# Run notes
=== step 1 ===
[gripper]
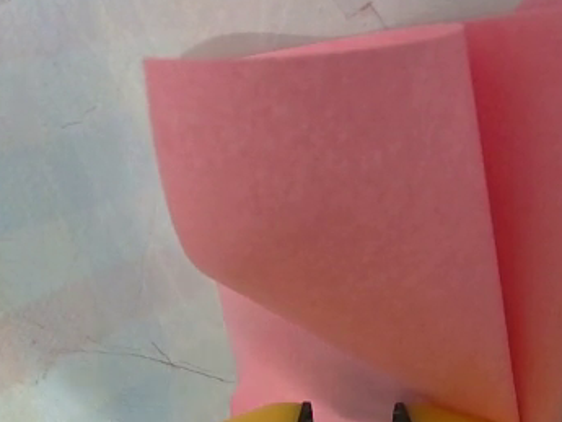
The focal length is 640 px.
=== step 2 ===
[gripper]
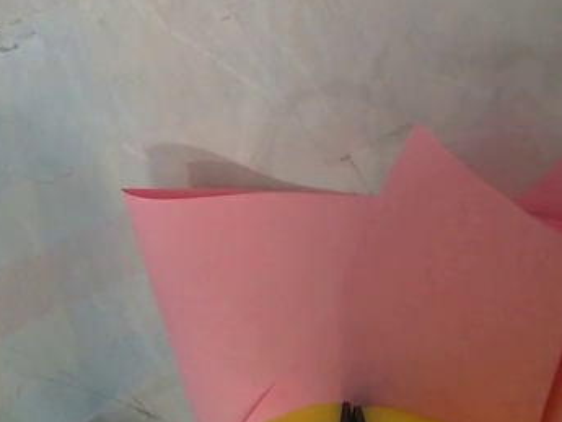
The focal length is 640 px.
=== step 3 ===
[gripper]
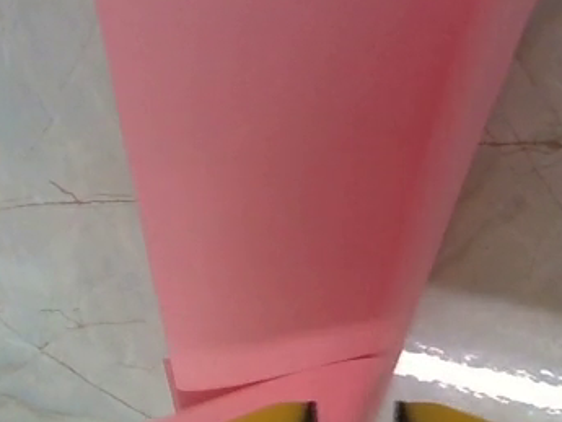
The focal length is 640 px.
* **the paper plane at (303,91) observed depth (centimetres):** 11.3
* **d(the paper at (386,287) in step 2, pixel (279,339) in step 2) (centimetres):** 2.5
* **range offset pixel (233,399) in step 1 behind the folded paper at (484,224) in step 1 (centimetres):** 5.3
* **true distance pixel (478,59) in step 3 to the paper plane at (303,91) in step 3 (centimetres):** 3.0
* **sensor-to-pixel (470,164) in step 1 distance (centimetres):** 6.8
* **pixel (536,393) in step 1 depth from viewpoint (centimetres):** 7.3
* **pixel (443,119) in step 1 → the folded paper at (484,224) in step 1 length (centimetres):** 1.2
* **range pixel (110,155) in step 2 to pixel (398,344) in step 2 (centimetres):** 6.1
